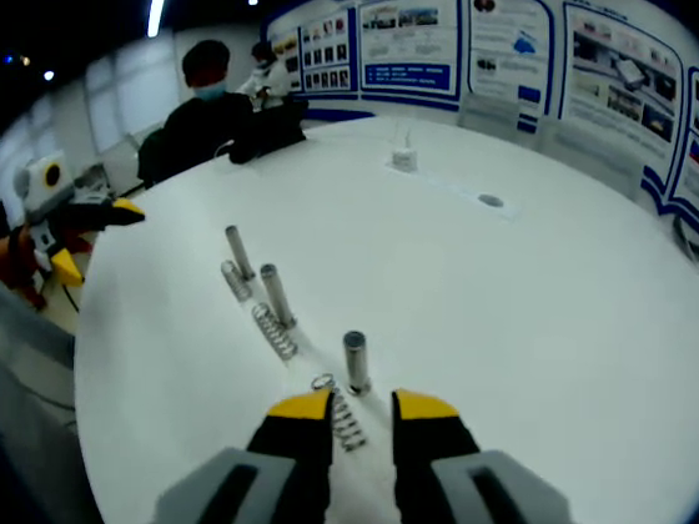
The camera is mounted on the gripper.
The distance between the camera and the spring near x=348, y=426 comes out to 0.14 m.
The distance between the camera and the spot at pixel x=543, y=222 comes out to 0.31 m.
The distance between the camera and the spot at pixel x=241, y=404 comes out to 0.15 m.
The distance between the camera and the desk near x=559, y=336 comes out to 0.17 m.
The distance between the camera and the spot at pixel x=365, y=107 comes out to 2.53 m.
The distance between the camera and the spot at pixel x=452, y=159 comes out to 0.51 m.
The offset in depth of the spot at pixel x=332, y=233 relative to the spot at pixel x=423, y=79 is -1.54 m.
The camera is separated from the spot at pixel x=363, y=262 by 0.25 m.
